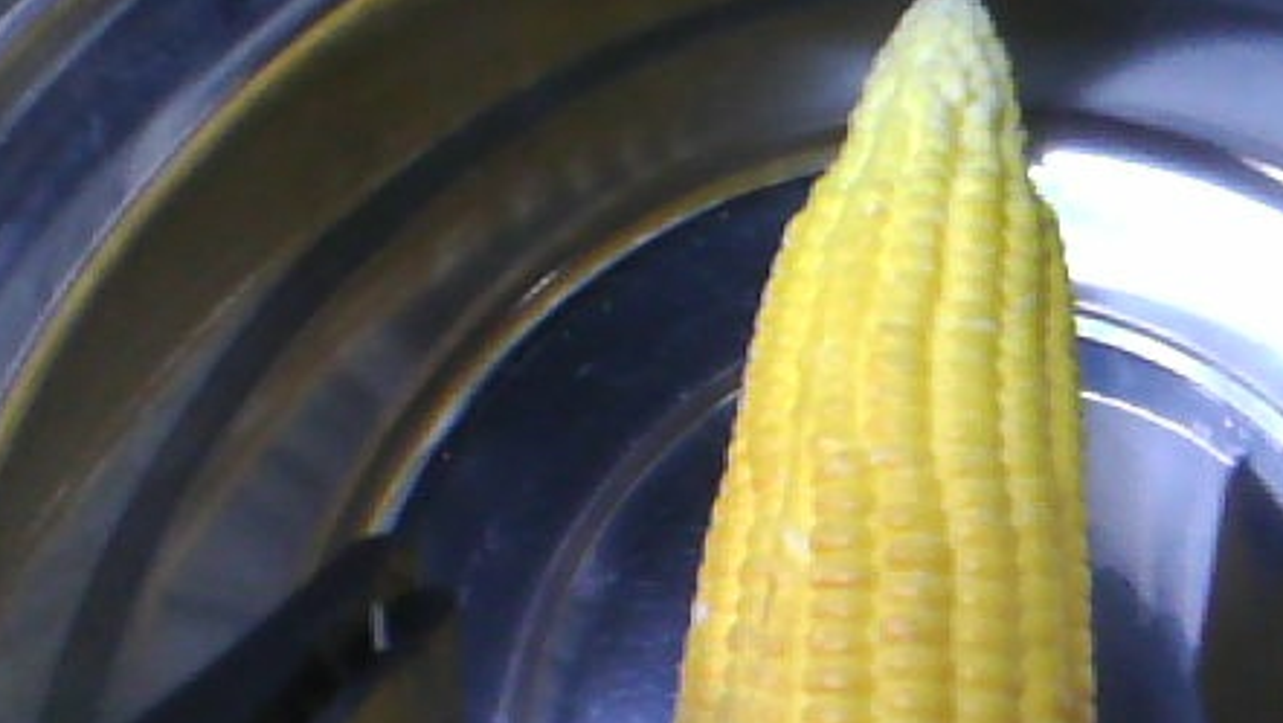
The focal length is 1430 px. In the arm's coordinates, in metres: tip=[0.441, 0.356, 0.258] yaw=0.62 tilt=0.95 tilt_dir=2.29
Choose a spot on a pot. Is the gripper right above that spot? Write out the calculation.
Pot: at (352, 204)
Spot straight below the gripper: (833, 638)
Offset right in the picture ≈ -0.068 m
Offset up in the picture ≈ 0.075 m
Picture right, in the arm's axes = (cos(yaw), sin(yaw)) = (cos(0.62), sin(0.62)) = (0.814, 0.581)
Picture up, in the arm's axes = (-sin(yaw), cos(yaw)) = (-0.581, 0.814)
Move = offset right · picture right + offset up · picture up = -0.068 · (0.814, 0.581) + 0.075 · (-0.581, 0.814) = (-0.099, 0.022) m
Target = tip + move = (0.441, 0.356) + (-0.099, 0.022) = (0.342, 0.378) m
Length of the move = √((-0.099)² + 0.022²) = 0.101 m
Lined up (within 0.02 m)? 0.101 ≥ 0.02, so no
